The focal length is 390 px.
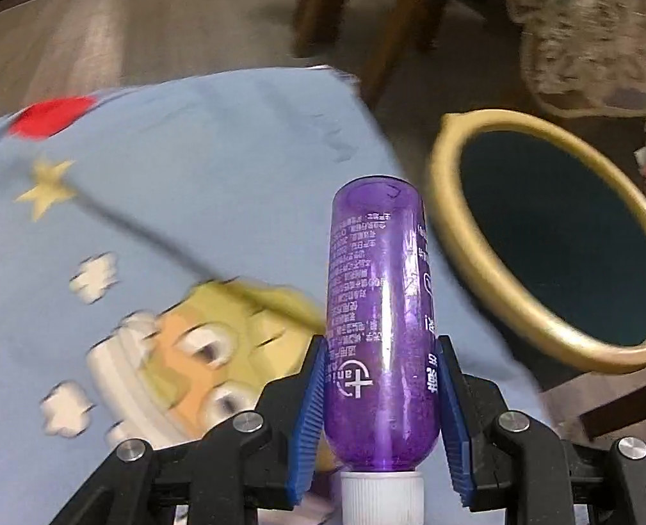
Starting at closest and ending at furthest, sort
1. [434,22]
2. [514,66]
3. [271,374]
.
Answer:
1. [271,374]
2. [434,22]
3. [514,66]

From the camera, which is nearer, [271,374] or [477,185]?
[271,374]

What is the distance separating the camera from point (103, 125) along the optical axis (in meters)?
0.278

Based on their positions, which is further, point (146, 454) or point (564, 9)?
point (564, 9)

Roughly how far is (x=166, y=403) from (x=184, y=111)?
232 millimetres

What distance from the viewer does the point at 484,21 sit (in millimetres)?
1298

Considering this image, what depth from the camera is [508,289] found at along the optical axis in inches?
8.28

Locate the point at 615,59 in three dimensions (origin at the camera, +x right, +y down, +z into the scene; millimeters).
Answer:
(272, -197, 262)

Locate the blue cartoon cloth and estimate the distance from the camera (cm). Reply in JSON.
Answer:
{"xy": [130, 232], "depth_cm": 23.3}

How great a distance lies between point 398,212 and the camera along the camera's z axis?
11.8cm

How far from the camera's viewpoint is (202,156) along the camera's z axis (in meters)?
0.274

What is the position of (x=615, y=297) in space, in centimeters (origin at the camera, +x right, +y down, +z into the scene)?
(30.4, 3.9, 32.9)

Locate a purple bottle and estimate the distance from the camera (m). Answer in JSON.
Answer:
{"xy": [377, 328], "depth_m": 0.102}

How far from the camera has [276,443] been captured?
0.256 ft

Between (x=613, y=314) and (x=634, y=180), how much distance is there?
81.7 centimetres

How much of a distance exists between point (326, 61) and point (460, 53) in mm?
481

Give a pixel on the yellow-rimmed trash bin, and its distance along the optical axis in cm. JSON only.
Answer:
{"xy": [636, 347], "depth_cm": 20.0}

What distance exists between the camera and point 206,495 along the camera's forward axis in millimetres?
59

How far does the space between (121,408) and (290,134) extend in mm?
226

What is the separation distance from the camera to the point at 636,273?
0.302m
